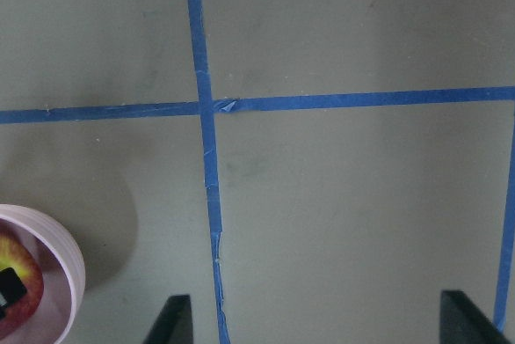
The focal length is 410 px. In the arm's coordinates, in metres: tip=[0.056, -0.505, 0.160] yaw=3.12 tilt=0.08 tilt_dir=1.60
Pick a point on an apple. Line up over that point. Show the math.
Apple: pixel (16, 257)
Spot straight below the gripper: (299, 192)
Gap right in the picture ≈ -0.196 m
Gap up in the picture ≈ -0.029 m
Picture right, in the arm's axes = (cos(yaw), sin(yaw)) = (cos(3.12), sin(3.12)) = (-1.000, 0.022)
Picture up, in the arm's axes = (-sin(yaw), cos(yaw)) = (-0.022, -1.000)
Move = gap right × picture right + gap up × picture up = -0.196 × (-1.000, 0.022) + (-0.029) × (-0.022, -1.000) = (0.197, 0.025) m
Target = tip + move = (0.056, -0.505) + (0.197, 0.025) = (0.253, -0.480) m
Length of the move = √(0.197² + 0.025²) = 0.199 m
Lined up to begin with (within 0.02 m)? 0.199 ≥ 0.02, so no
